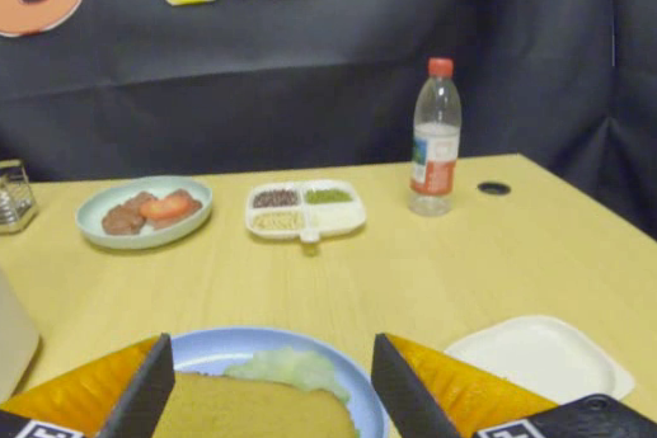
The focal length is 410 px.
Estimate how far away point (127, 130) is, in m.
0.810
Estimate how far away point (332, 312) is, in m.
0.365
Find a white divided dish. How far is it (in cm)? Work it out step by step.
Pixel: (304, 219)
Endpoints: (246, 216), (364, 207)
Span in the image = √((364 − 246)² + (216 − 207)²) = 118 px
Physical span ≈ 16.1 cm
Distance from the camera = focal length × physical span / span in the image = 410 × 16.1 / 118 = 55.9 cm
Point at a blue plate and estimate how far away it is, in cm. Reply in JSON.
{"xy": [207, 349], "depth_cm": 28.7}
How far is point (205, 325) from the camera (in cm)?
35.4
